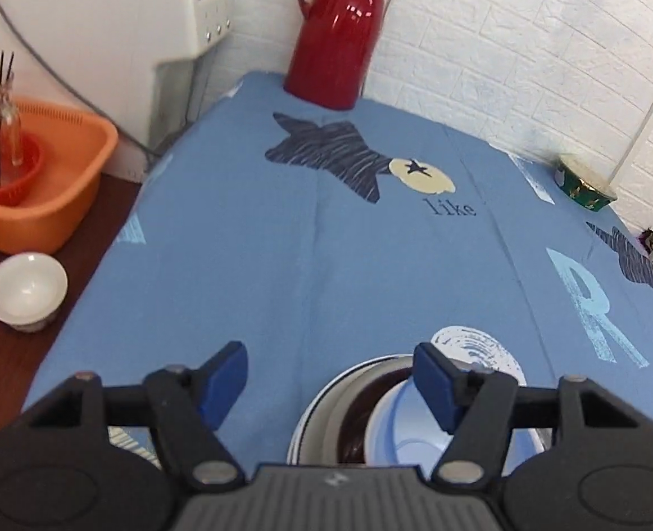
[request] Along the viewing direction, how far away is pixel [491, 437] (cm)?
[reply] 7.1 cm.
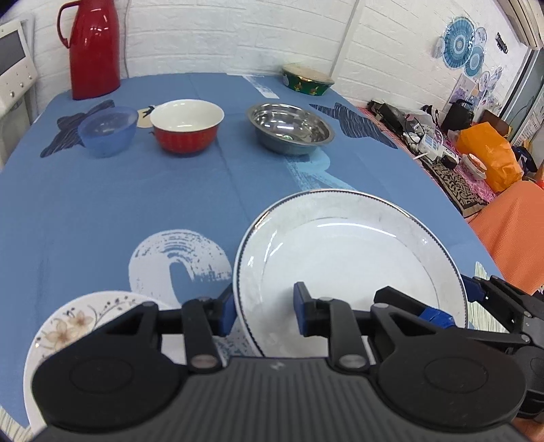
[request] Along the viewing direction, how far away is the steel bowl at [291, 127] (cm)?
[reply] 43.3 cm.
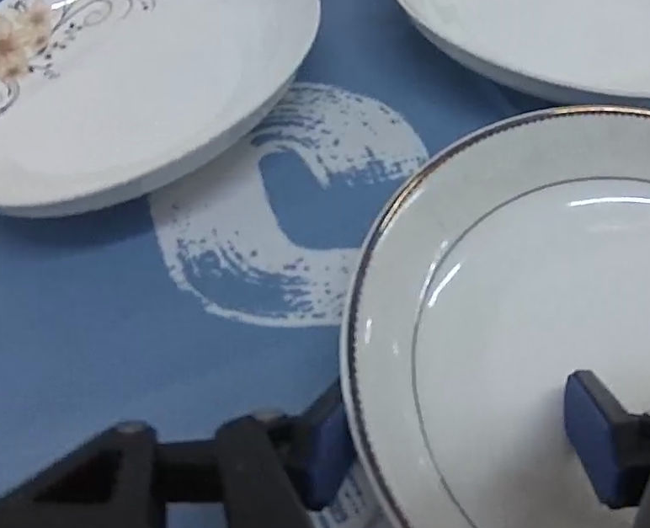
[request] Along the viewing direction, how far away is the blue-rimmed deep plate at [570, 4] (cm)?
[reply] 27.7 cm.
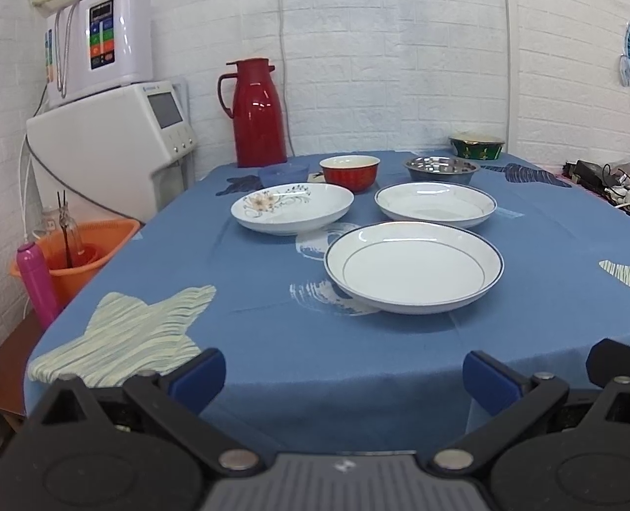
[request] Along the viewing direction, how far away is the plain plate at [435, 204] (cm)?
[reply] 55.3 cm.
